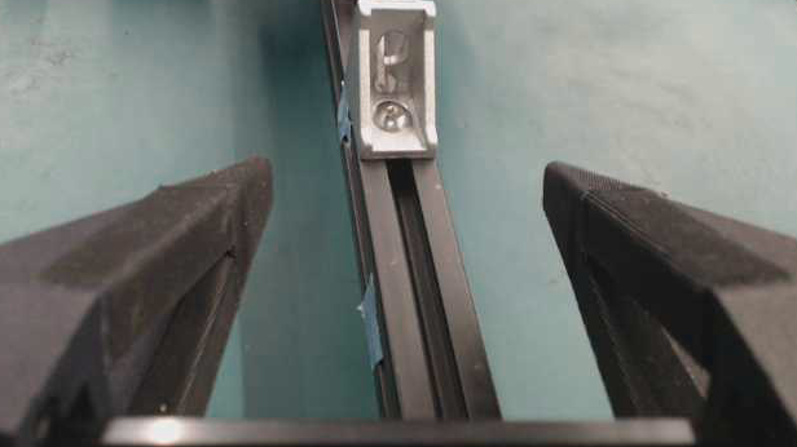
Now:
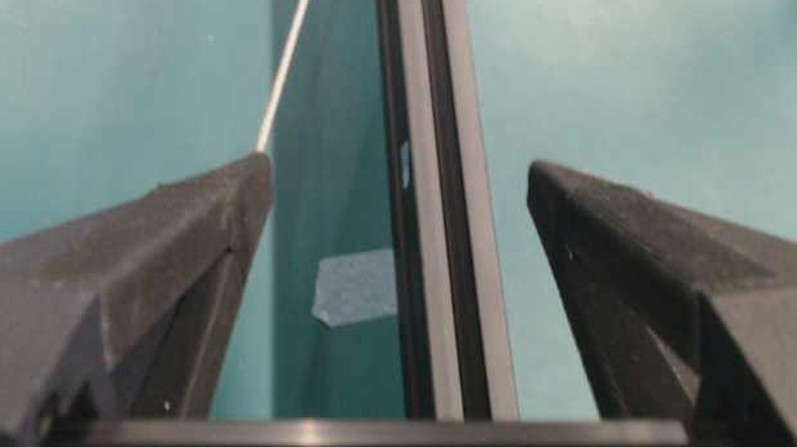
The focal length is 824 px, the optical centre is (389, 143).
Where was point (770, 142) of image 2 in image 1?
out of view
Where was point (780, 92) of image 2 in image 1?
out of view
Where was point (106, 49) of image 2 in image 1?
out of view
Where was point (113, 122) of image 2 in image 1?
out of view
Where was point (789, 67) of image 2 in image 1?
out of view
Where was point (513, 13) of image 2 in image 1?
[573, 370]
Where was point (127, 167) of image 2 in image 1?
out of view
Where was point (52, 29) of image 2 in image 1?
out of view
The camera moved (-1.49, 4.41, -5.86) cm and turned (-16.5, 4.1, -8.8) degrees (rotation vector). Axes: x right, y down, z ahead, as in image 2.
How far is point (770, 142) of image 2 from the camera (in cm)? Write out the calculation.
Same point in image 1: out of view, so can't triangulate
Estimated depth: about 28.1 cm
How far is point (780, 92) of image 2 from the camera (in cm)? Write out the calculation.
Same point in image 1: out of view, so can't triangulate
Estimated depth: about 29.3 cm
